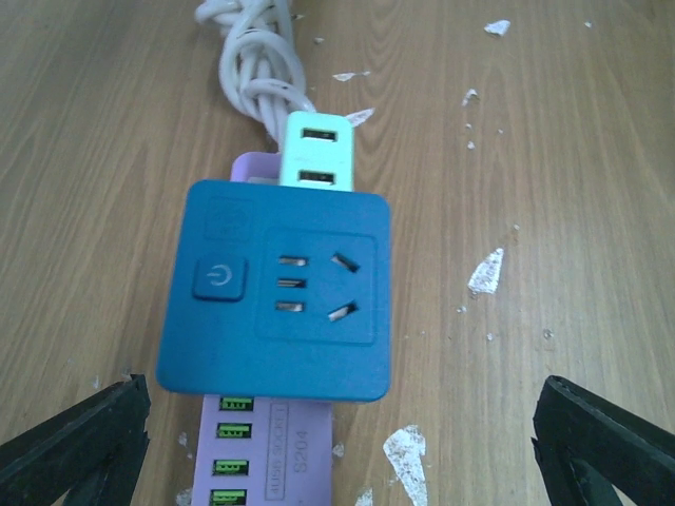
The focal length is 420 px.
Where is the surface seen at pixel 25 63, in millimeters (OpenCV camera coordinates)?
(-205, -128, 271)

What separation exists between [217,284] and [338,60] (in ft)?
0.685

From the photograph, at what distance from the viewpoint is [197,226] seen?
0.367 ft

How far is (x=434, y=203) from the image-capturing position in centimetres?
22.3

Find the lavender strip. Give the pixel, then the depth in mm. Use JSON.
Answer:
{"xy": [269, 453], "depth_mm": 132}

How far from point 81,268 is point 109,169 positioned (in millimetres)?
61

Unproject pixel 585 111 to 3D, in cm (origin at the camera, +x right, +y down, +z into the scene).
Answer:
(14.9, -8.7, 24.4)

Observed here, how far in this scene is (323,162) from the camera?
0.144m

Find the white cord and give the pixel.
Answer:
[258, 62]

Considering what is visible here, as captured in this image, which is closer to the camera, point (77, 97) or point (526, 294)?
point (526, 294)

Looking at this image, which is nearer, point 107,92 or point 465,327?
point 465,327

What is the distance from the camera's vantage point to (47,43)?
27.7cm

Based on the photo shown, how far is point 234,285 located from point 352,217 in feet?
0.125

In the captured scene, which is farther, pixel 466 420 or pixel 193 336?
pixel 466 420

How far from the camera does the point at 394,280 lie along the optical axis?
0.680 feet

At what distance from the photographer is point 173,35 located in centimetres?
27.7

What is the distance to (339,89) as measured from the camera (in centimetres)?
25.5

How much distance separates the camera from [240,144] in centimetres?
24.1

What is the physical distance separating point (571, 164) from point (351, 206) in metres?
0.173
